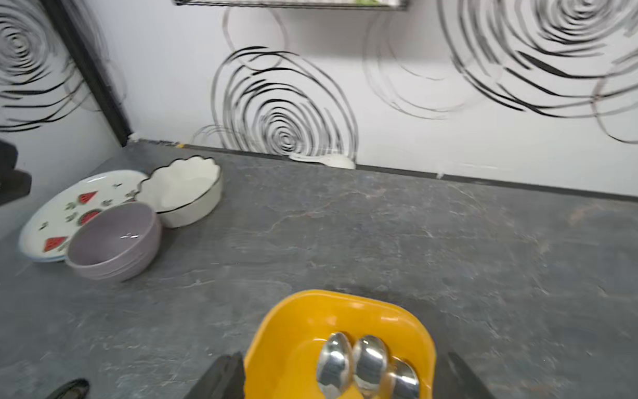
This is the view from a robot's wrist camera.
### Please give distance of the spot at pixel 467,292 from the spot at pixel 572,203.
A. 320 millimeters B. 144 millimeters C. 215 millimeters
C

### How far is the spot at pixel 360,197 from me, looking through this camera?
A. 556 millimeters B. 1160 millimeters C. 266 millimeters D. 2421 millimeters
A

### What's the camera's distance to the spot at pixel 636,86?
A. 243 millimeters B. 87 millimeters C. 407 millimeters D. 145 millimeters
C

### what is distance of the spot at pixel 467,292 to the camera
A. 201 millimeters B. 823 millimeters C. 406 millimeters
C

### Could you check which is nearer to the camera, the spot at pixel 389,318 or the spot at pixel 451,244?
A. the spot at pixel 389,318 B. the spot at pixel 451,244
A

### Find the depth of the spot at pixel 572,203.
A. 752 millimeters B. 185 millimeters C. 471 millimeters D. 295 millimeters
C

